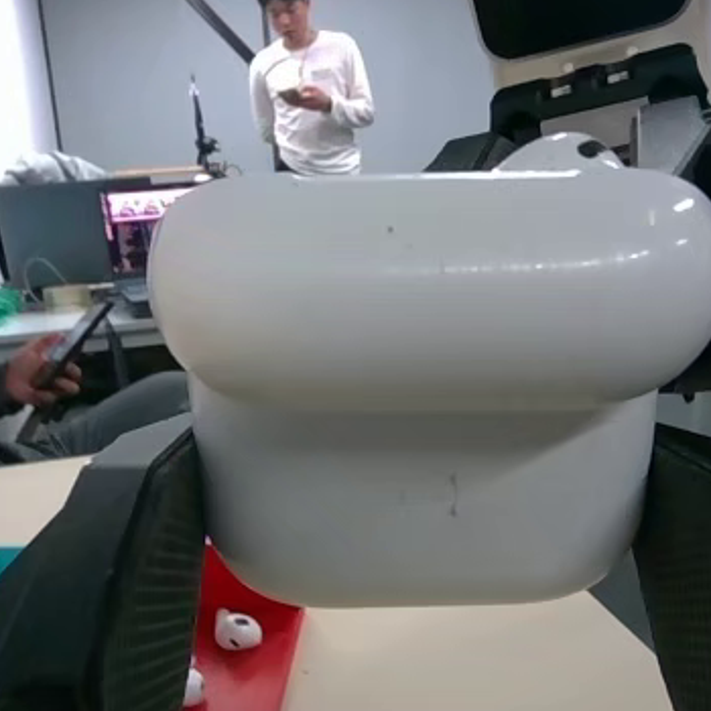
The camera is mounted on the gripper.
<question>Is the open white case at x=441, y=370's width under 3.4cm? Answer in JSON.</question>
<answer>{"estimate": false}</answer>
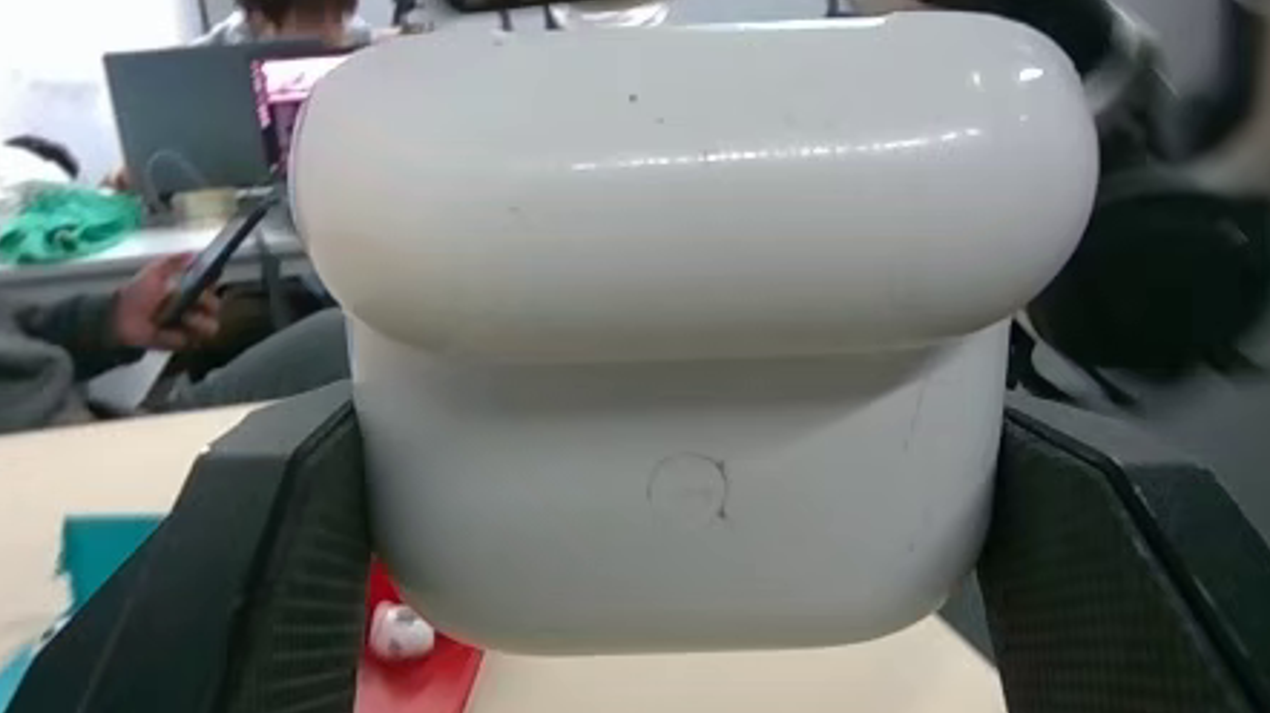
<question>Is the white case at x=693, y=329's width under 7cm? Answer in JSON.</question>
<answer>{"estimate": true}</answer>
